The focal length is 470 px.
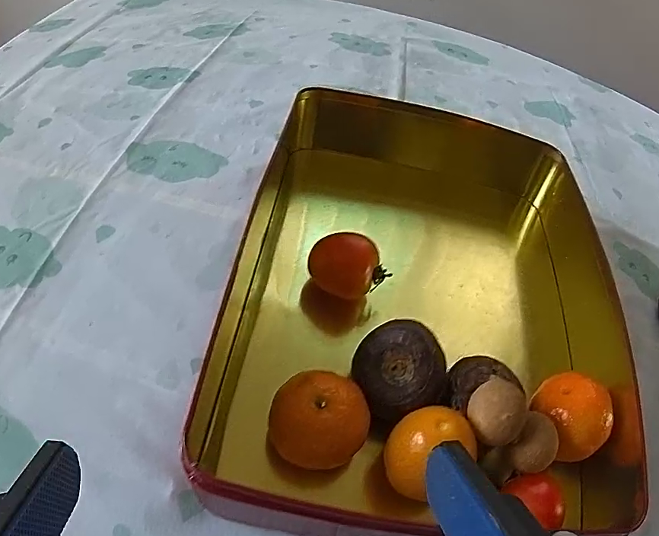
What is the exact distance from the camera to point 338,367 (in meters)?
0.201

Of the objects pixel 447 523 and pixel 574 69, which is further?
pixel 574 69

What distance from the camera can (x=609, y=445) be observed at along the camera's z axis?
0.166m

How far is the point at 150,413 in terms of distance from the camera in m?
0.174

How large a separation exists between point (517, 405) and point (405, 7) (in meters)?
0.961

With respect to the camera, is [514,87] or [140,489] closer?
[140,489]

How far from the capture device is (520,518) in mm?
78

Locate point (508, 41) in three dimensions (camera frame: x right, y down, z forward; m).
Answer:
(0.399, -0.487, 0.876)

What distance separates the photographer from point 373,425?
0.604 feet

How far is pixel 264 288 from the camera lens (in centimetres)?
22.2

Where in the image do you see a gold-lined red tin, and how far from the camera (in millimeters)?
[440,180], 299 millimeters

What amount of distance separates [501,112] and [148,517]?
40.7cm

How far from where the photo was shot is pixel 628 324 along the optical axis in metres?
0.248

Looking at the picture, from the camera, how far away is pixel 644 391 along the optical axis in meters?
0.218

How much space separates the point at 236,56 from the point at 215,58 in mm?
19

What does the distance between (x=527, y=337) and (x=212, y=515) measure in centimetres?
17.5

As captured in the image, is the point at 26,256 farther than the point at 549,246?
No

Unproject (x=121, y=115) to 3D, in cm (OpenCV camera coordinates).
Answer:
(-15.1, -11.8, 31.4)
